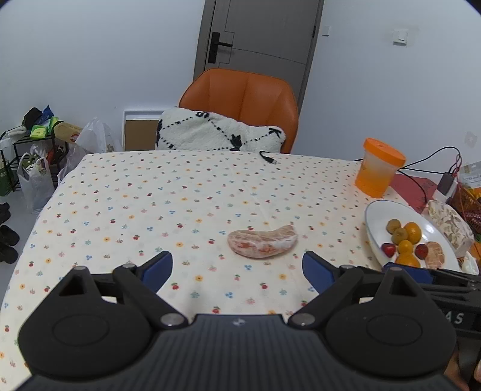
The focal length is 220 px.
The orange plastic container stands 10.4 centimeters high.
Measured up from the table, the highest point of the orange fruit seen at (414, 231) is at 3.9 centimeters.
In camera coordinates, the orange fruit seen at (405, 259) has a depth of 21.8 centimeters.
